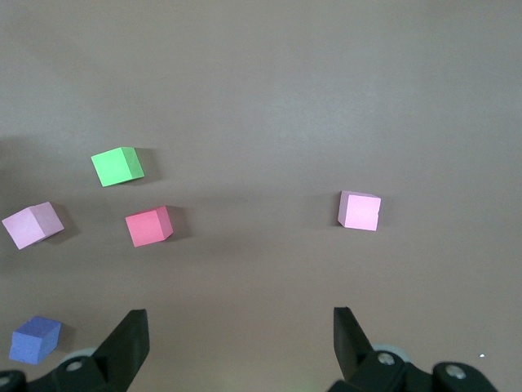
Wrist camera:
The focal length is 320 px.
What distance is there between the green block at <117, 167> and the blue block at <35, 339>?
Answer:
about 15in
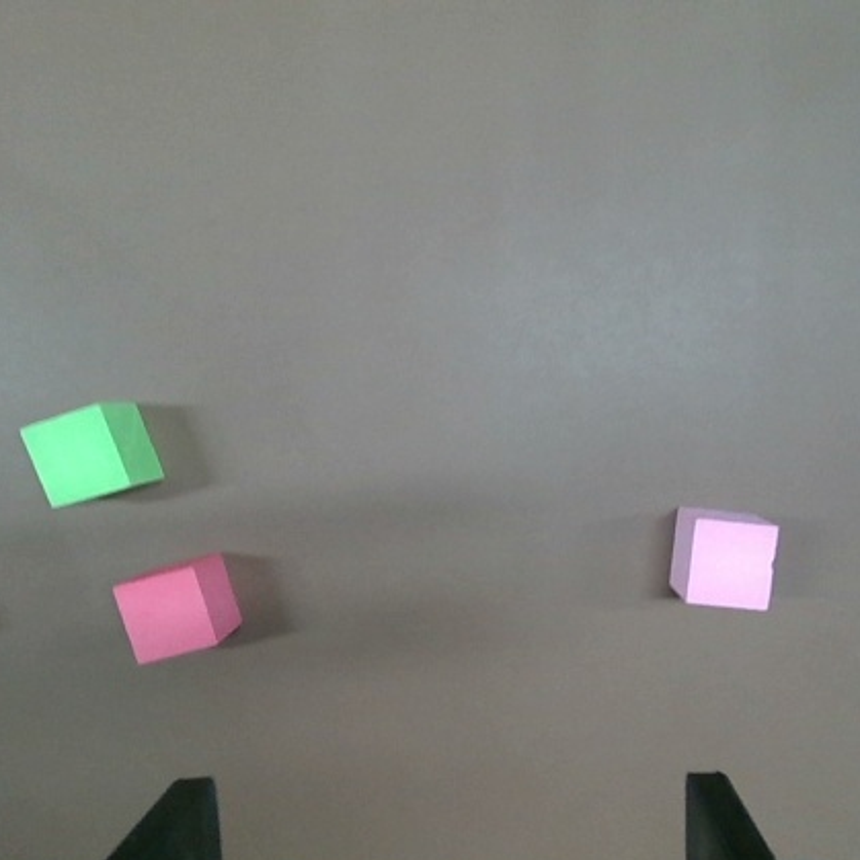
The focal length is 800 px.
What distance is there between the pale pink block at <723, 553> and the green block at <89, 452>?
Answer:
about 18in
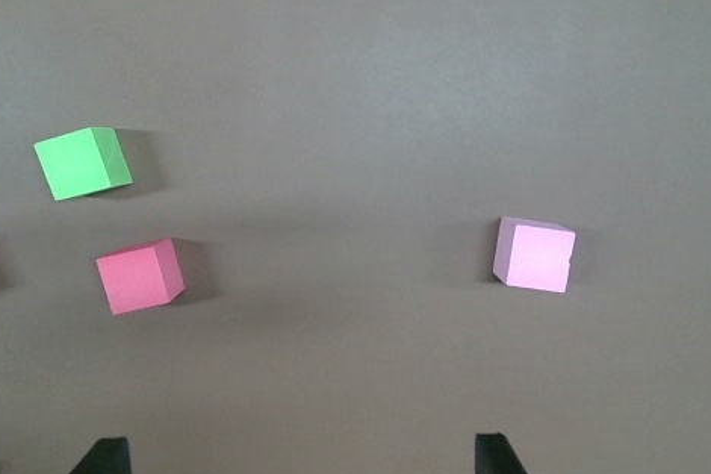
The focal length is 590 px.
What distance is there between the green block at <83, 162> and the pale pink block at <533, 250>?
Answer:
about 17in
